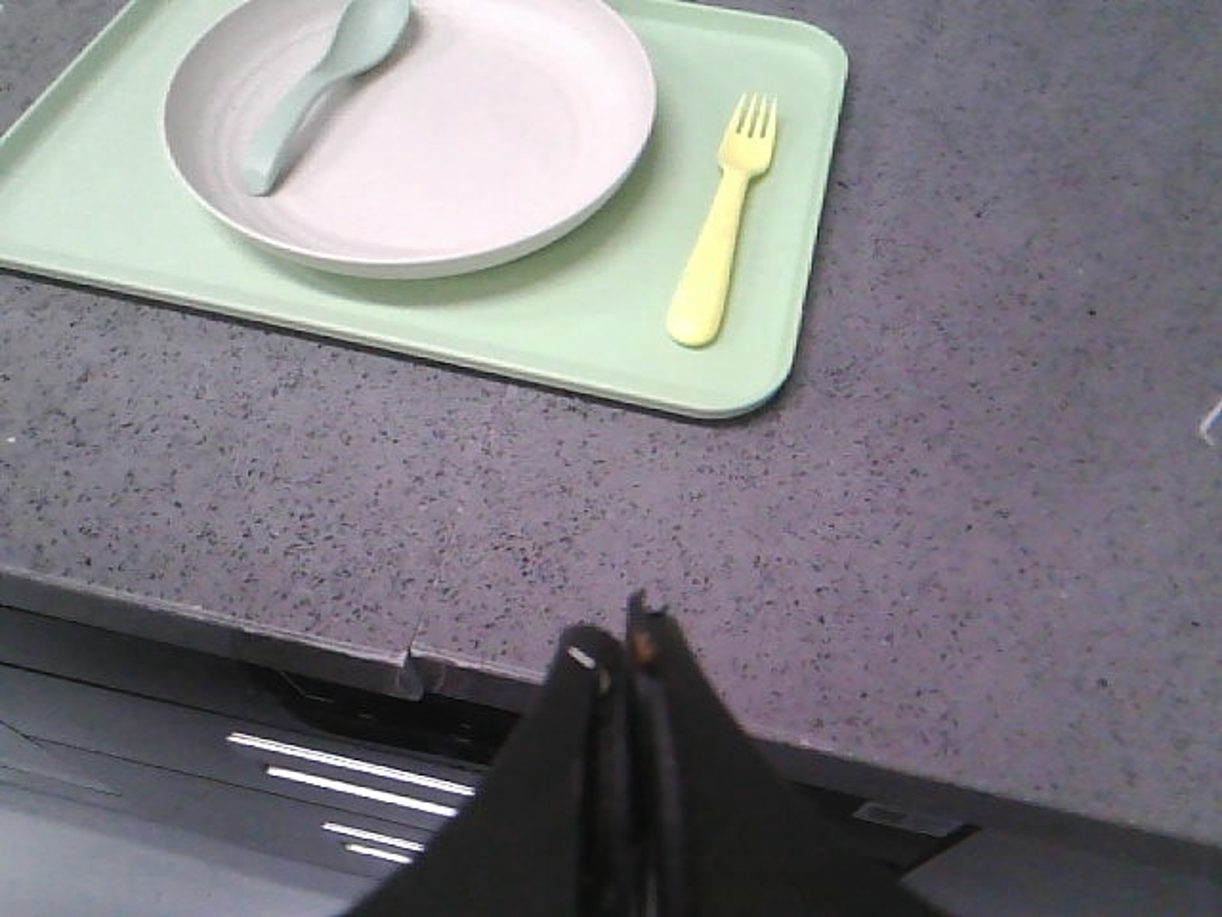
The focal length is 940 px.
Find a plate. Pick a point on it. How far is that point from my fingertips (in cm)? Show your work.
Where the fingertips would meet: at (629, 694), depth: about 11.7 cm
Plate: at (464, 153), depth: about 45.2 cm
Ahead = object depth - fingertip depth = 45.2 - 11.7 = 33.5 cm
Right of the fingertips: about -7.0 cm
Down from the fingertips: about -16.7 cm
Distance = sqrt(ahead^2 + right^2 + down^2) = sqrt(33.5^2 + (-7.0)^2 + (-16.7)^2) = 38.1 cm
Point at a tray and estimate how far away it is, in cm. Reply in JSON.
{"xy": [100, 211], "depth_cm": 42.7}
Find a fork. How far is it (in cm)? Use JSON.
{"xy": [745, 153], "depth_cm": 45.6}
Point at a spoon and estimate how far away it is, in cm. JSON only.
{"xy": [371, 39], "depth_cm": 48.2}
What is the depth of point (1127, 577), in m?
0.340
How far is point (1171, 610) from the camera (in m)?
0.333
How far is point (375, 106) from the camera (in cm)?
47.0
